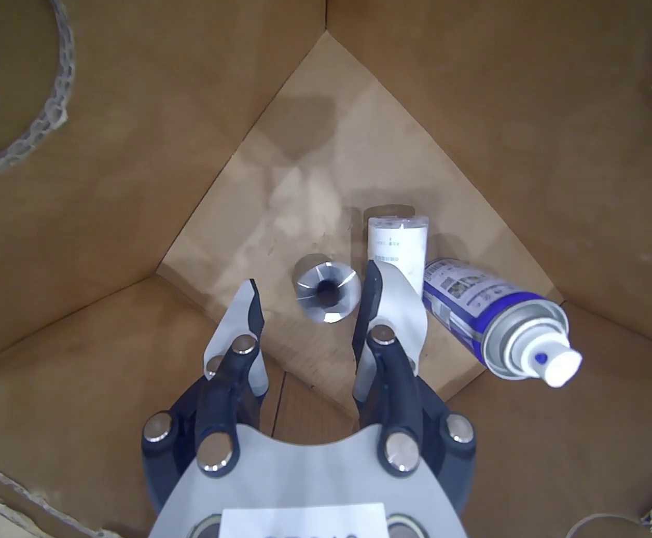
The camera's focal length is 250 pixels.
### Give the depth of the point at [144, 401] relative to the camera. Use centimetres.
12.9

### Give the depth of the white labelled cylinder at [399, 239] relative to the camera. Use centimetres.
16.4

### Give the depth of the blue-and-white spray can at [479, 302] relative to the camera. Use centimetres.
14.2

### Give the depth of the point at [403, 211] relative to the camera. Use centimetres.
19.0

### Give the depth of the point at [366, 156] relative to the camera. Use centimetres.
18.0

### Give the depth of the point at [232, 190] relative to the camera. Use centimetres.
18.8

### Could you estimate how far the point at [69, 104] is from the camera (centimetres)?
6.0

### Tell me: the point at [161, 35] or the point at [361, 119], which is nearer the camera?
point at [161, 35]

